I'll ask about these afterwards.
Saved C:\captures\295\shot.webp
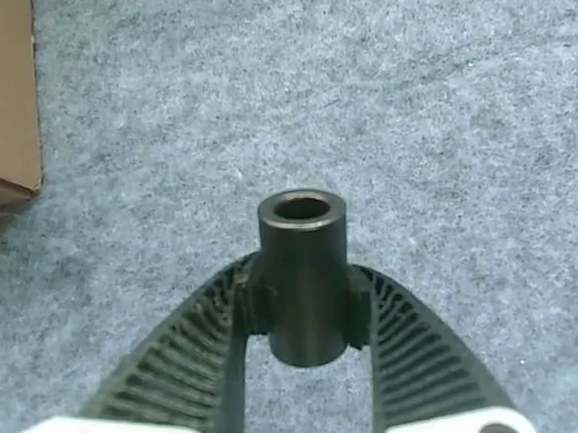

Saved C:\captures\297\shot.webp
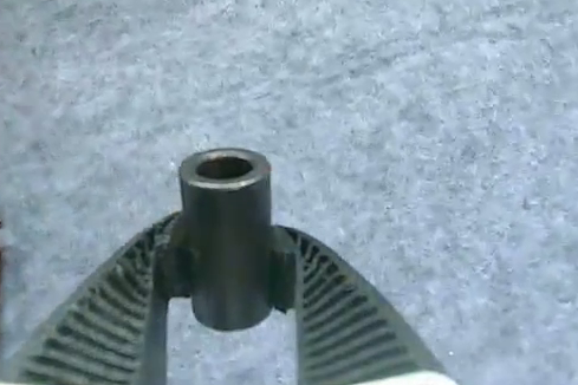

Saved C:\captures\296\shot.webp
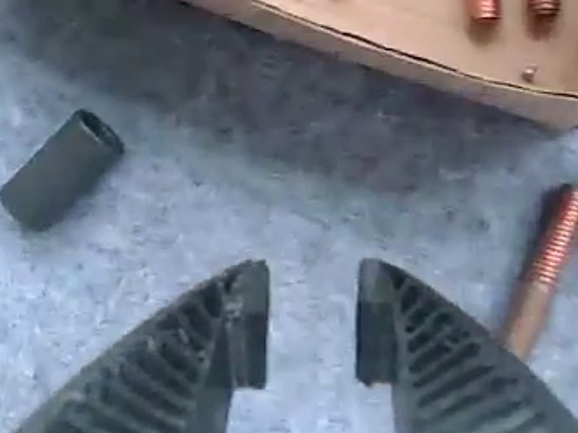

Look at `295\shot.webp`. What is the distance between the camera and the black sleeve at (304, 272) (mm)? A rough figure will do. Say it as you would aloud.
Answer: one hundred six millimetres
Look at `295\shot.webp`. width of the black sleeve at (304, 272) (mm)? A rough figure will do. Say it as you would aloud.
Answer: twenty-one millimetres
